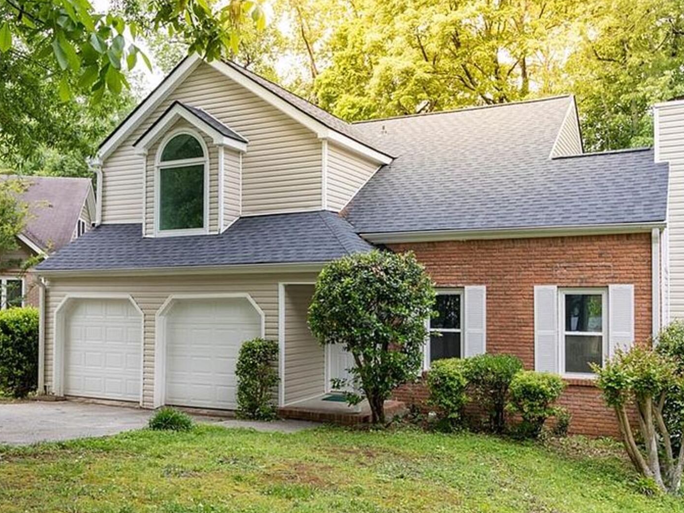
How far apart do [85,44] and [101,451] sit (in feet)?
20.6

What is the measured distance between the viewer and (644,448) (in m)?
9.41

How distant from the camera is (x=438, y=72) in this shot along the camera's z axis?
25.5m

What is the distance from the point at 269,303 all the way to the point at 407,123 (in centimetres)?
794

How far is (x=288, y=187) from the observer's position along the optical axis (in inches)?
496

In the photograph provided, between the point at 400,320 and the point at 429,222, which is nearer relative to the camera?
the point at 400,320

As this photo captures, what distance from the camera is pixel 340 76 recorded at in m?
27.5

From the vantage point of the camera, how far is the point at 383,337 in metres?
9.68

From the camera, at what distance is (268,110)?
12911mm

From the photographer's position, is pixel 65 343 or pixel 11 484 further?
pixel 65 343

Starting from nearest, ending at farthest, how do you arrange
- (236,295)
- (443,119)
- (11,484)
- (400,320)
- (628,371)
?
1. (11,484)
2. (628,371)
3. (400,320)
4. (236,295)
5. (443,119)

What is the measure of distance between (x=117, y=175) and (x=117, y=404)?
517cm

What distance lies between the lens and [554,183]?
12.1m

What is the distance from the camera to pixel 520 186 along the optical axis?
1230 cm

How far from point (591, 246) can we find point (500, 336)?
7.30 ft

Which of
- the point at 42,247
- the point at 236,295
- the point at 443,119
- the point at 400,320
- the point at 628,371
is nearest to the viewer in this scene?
the point at 628,371

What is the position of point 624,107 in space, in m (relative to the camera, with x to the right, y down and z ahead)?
(10.09, -5.31, 22.09)

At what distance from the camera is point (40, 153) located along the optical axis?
12120 mm

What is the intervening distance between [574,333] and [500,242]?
206 centimetres

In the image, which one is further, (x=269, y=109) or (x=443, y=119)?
(x=443, y=119)

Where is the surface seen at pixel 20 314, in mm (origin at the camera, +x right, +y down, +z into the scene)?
(-7388, 1335, 14419)

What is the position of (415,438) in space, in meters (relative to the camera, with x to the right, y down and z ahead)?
(1.12, 2.78, 9.39)

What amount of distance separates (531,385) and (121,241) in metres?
9.00
